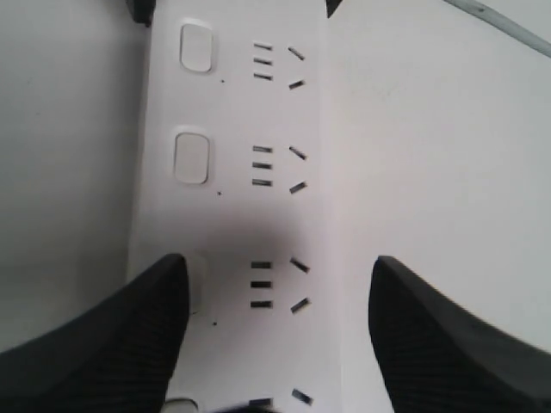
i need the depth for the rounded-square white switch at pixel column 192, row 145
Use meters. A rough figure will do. Maybe 0.14 m.
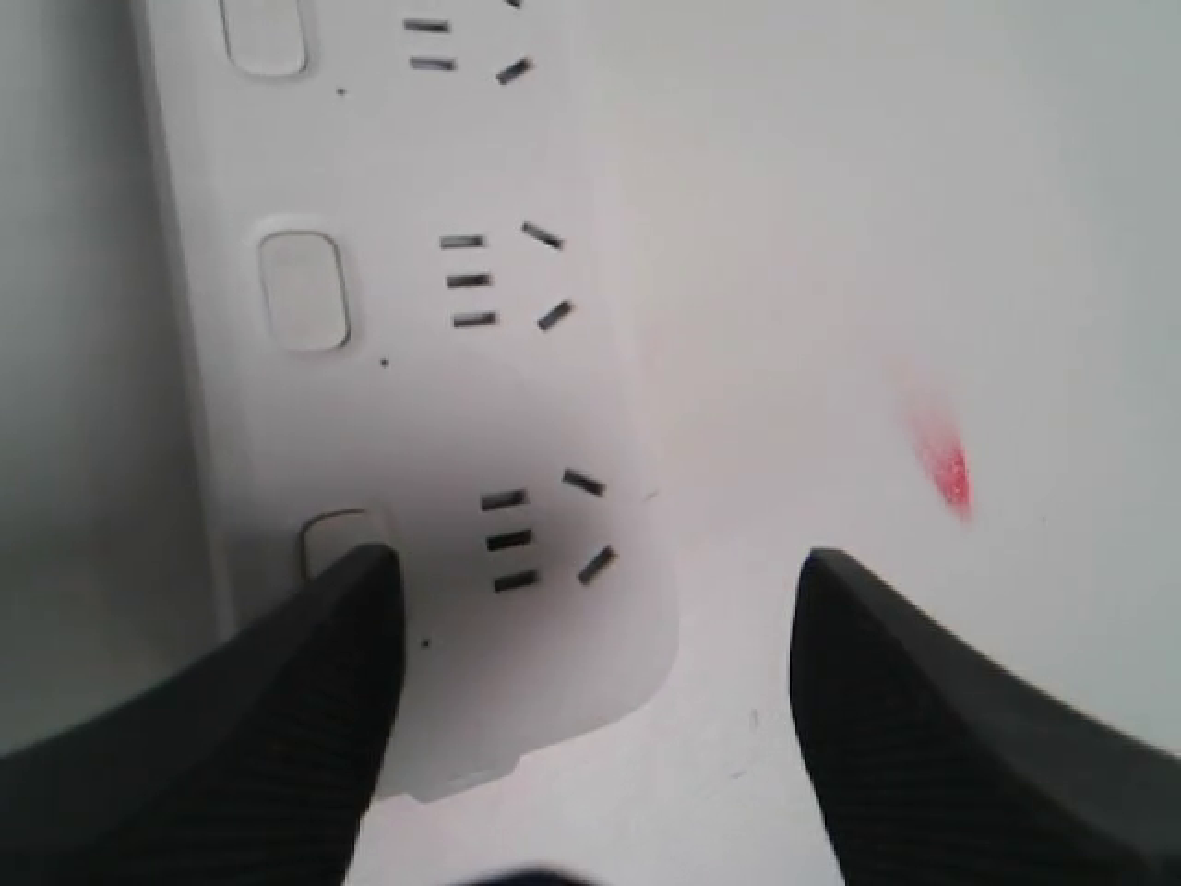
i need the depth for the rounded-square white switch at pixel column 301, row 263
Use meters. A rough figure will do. Maybe 0.13 m.
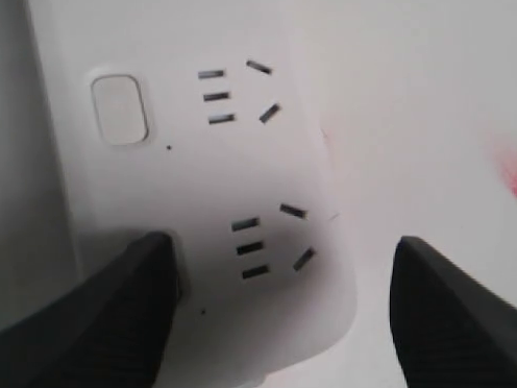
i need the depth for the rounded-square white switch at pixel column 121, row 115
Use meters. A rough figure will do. Maybe 0.12 m.
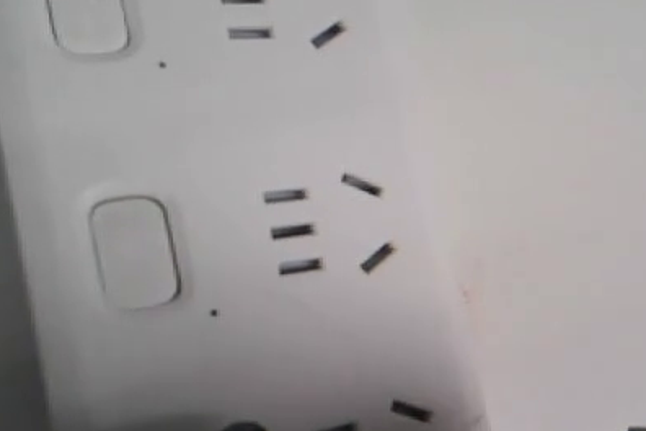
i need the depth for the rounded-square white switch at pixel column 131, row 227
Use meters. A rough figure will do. Maybe 0.13 m.
